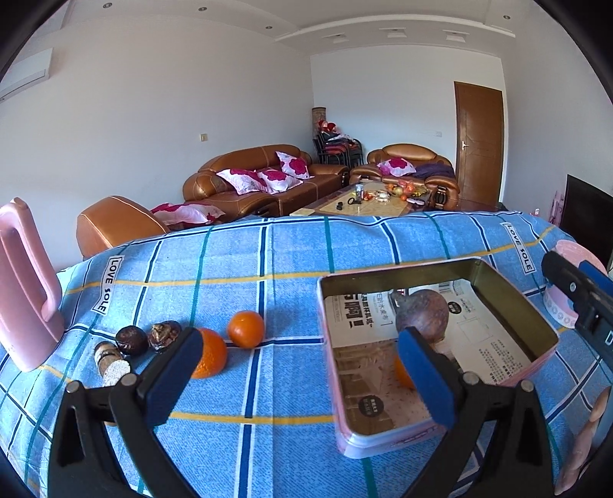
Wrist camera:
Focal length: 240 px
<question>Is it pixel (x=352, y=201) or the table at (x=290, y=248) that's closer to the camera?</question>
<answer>the table at (x=290, y=248)</answer>
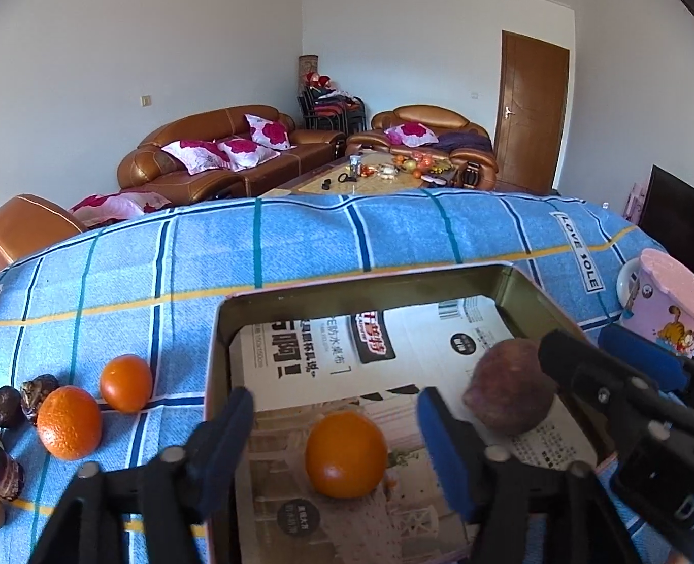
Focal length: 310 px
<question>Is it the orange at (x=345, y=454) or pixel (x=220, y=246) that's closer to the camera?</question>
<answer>the orange at (x=345, y=454)</answer>
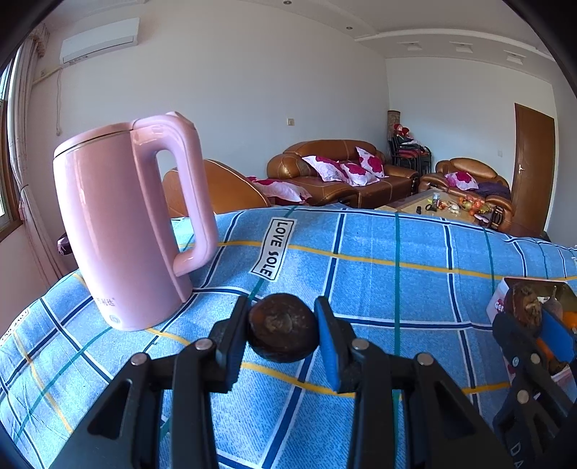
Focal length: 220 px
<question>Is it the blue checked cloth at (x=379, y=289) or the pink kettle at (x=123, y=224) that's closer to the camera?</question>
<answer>the pink kettle</answer>
